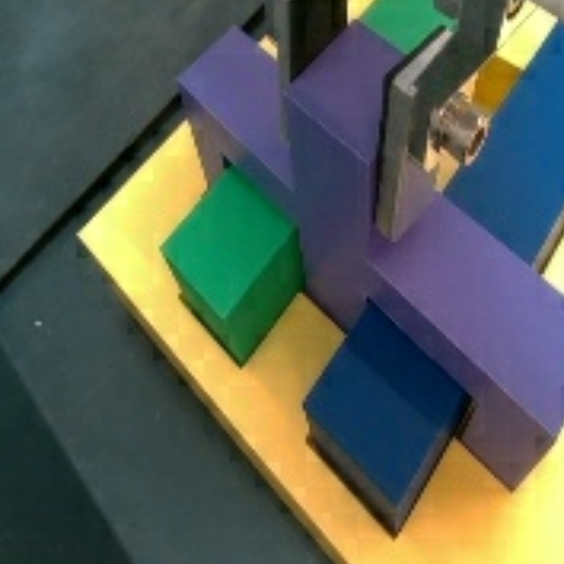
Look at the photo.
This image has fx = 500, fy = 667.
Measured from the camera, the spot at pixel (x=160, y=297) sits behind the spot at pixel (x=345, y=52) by 77 mm.
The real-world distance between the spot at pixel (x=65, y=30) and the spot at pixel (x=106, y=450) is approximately 191 mm.
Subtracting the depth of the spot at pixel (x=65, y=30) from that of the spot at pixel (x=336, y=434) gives -157 mm.
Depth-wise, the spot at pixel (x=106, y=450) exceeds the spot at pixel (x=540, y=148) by 74 mm.
